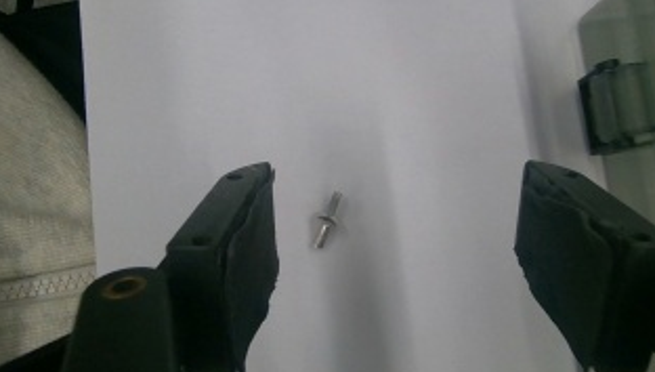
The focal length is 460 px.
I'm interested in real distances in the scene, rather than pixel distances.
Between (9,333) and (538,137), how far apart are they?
0.674 ft

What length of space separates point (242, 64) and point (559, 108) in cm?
11.3

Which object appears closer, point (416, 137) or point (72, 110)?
point (416, 137)

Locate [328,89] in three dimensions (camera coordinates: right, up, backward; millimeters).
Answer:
(1, 34, -157)

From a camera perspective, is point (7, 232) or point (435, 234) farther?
point (7, 232)

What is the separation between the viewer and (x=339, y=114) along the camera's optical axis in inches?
6.18

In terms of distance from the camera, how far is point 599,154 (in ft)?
0.482

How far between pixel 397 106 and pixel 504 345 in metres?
0.089

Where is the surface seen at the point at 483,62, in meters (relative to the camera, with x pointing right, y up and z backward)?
(0.056, 0.044, -0.157)

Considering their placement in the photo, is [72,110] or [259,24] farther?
[72,110]

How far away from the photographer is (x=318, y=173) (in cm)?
15.6

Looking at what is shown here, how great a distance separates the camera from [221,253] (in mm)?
74

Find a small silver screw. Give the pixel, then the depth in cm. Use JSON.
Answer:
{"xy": [326, 221], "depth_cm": 15.4}

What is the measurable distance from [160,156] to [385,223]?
0.261 feet

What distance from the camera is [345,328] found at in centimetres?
15.4

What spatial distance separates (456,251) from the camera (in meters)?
0.154

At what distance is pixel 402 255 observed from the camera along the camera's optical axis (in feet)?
0.507

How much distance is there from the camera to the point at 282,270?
0.509ft
